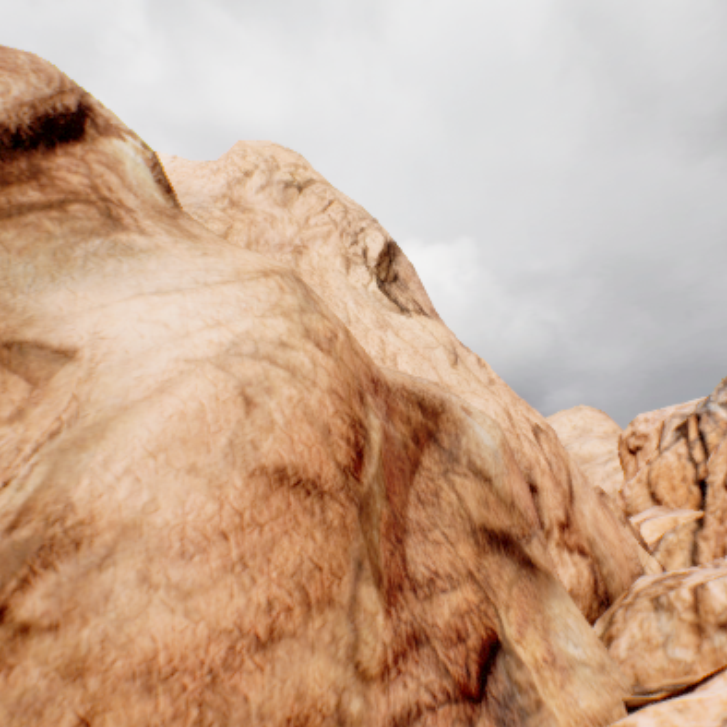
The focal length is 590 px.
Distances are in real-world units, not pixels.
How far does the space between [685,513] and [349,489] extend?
111 feet

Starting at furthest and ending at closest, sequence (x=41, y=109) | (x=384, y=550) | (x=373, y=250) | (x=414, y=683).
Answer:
(x=373, y=250) > (x=41, y=109) > (x=384, y=550) > (x=414, y=683)

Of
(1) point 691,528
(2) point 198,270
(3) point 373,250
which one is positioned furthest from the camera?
(1) point 691,528

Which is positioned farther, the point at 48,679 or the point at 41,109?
the point at 41,109

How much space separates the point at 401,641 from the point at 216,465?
2.29 metres

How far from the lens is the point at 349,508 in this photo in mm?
5732

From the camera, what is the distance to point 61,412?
5.79 m

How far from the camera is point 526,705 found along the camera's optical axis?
254 inches

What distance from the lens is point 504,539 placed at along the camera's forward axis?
8.46m

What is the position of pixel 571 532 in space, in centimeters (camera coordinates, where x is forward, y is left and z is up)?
(1135, -407, -324)

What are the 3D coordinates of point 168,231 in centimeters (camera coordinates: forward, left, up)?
(768, 238, 169)

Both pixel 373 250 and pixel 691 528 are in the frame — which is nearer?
pixel 373 250

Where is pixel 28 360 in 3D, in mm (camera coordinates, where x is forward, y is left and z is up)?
(6133, 3111, 70)

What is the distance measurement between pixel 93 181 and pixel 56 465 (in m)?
4.00

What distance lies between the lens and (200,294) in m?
6.68

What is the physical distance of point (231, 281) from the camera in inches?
274

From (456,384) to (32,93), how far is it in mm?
9654

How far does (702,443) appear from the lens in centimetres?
3347

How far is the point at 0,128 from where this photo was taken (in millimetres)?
7174

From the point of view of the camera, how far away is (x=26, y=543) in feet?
16.0

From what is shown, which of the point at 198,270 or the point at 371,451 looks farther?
the point at 198,270

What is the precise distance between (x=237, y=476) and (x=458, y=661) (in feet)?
9.43

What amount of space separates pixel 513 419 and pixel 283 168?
9.78m
